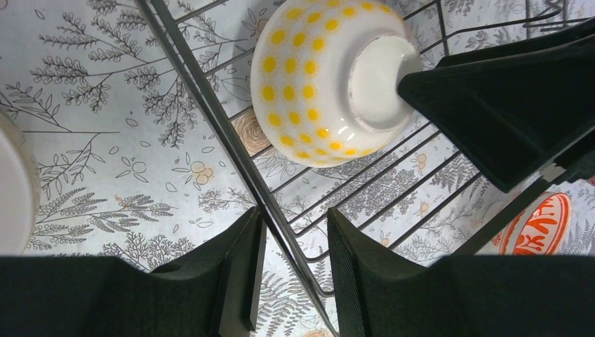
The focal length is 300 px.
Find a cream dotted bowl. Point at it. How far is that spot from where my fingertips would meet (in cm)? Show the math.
Where the fingertips would meet: at (294, 209), depth ≈ 14.9 cm
Cream dotted bowl: at (335, 54), depth ≈ 15.2 cm
Forward = object depth - fingertip depth = 15.2 - 14.9 = 0.3 cm
Right of the fingertips ≈ 2.1 cm
Down from the fingertips ≈ -7.8 cm
Straight-line distance = √(forward² + right² + down²) = √(0.3² + 2.1² + (-7.8)²) = 8.1 cm
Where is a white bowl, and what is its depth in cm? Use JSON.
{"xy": [19, 179], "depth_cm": 11.9}
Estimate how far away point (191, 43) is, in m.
0.189
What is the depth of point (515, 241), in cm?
33.4
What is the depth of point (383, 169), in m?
0.291
